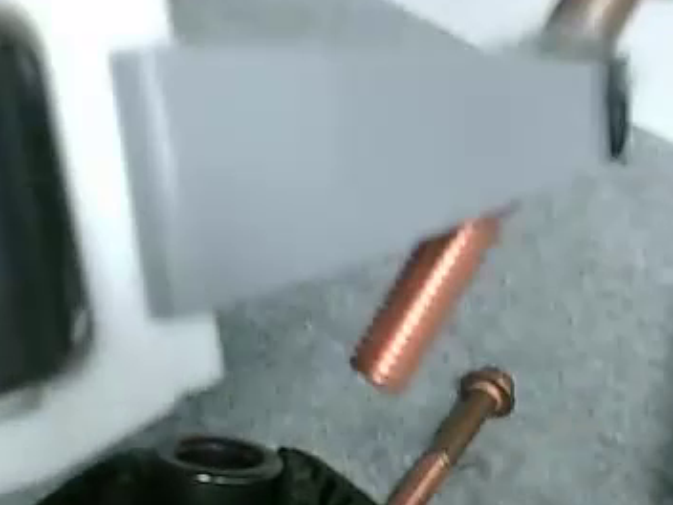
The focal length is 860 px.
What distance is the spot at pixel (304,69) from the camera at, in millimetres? 85 millimetres.
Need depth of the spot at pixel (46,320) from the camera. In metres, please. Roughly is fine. 0.08 metres.
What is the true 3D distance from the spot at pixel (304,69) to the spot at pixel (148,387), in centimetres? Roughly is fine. 4 centimetres.
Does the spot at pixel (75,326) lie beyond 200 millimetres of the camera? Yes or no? No.
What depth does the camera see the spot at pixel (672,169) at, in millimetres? 484 millimetres.
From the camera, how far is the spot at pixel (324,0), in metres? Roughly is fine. 0.59 metres.
